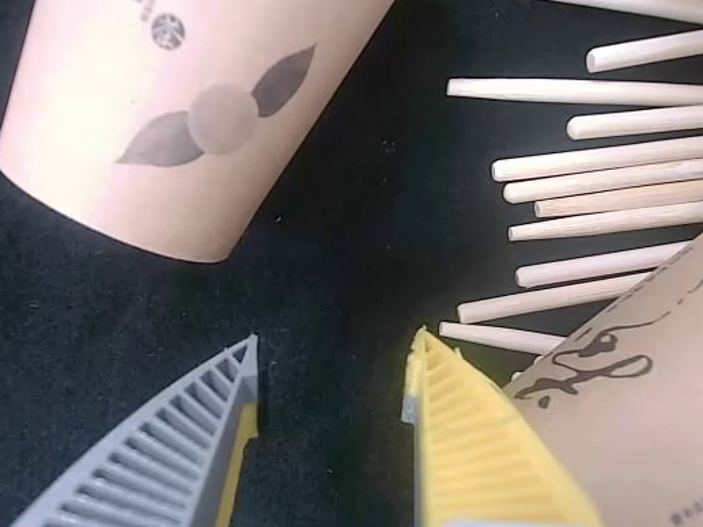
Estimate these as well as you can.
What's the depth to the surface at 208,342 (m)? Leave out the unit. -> 0.166
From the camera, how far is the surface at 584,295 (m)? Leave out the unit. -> 0.167
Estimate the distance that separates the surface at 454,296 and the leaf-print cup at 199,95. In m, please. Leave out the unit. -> 0.089
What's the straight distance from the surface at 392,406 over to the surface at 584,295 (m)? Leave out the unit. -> 0.059
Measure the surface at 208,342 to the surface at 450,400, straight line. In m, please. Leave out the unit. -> 0.079
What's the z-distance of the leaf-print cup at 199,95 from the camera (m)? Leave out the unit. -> 0.108
